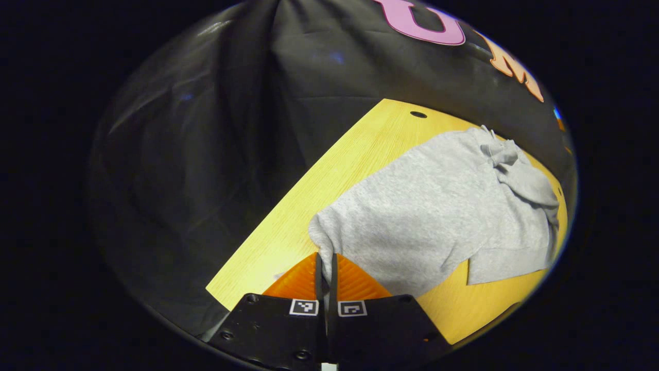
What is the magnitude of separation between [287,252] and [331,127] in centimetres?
61.1

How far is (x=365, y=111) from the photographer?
565 millimetres

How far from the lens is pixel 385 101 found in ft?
1.635

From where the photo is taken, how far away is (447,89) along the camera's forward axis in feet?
1.161

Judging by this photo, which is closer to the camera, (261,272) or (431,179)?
(261,272)

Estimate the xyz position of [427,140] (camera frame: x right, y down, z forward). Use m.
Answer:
(0.213, -0.118, 0.298)

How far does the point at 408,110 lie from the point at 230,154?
55.1cm

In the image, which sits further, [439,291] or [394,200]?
[394,200]

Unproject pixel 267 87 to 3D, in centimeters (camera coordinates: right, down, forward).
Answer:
(-20.5, -37.8, 42.2)

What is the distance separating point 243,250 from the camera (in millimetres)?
154

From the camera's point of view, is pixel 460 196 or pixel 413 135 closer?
pixel 460 196

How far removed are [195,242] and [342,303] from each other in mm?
533

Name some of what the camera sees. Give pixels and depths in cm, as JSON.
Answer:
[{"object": "yellow wooden bench", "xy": [319, 190], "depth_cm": 21.6}, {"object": "grey garment", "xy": [437, 206], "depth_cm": 17.3}]

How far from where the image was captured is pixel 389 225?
163 millimetres

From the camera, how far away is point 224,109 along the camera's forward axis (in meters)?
0.291

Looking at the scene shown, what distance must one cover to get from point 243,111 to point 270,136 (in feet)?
0.584

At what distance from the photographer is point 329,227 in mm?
162

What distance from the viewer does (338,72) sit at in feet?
1.474
